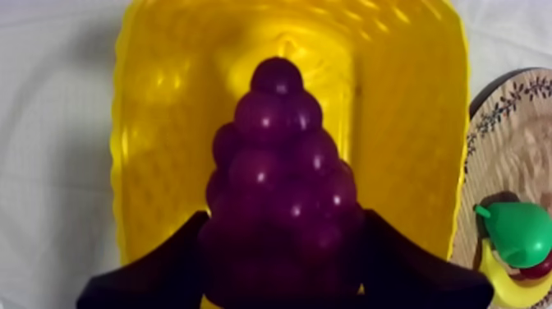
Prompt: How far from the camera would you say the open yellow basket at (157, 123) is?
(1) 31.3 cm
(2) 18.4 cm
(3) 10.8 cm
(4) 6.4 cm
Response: 2

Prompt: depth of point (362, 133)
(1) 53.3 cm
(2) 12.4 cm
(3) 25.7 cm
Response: 3

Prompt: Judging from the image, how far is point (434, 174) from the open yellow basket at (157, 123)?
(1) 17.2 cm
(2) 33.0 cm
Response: 1

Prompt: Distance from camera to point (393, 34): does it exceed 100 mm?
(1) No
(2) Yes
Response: 2

